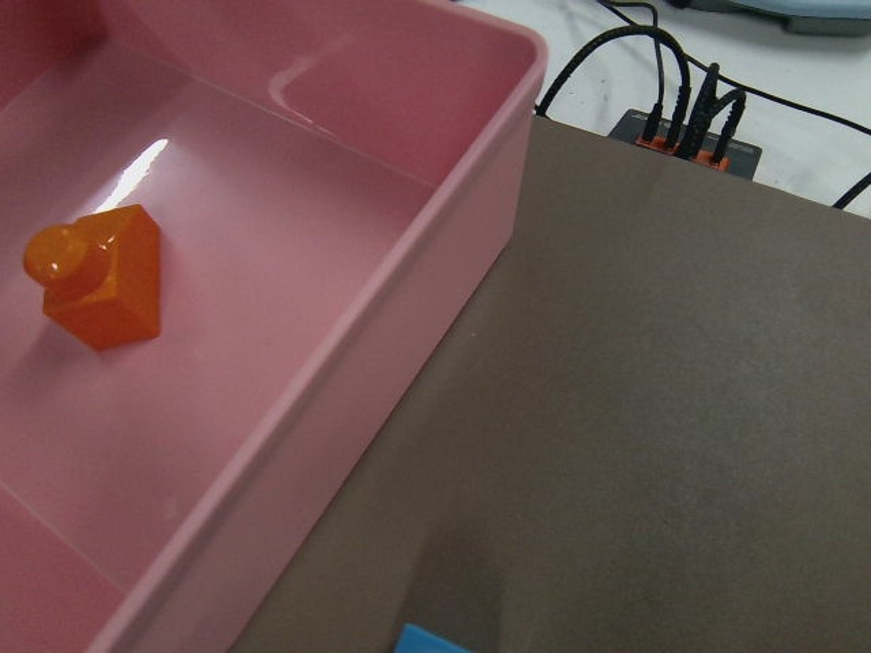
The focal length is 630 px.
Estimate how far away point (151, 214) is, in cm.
31.9
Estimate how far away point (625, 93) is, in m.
0.47
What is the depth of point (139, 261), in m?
0.28
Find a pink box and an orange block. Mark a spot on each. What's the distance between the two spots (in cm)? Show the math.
Pink box: pixel (321, 153), depth ~ 32.6 cm
Orange block: pixel (95, 264), depth ~ 24.7 cm
Difference in the image plane ~ 9.9 cm
Depth difference = 32.6 - 24.7 = 7.9 cm
Straight-line distance = sqrt(difference in the image plane**2 + depth difference**2) = sqrt(9.9**2 + 7.9**2) = 12.7 cm
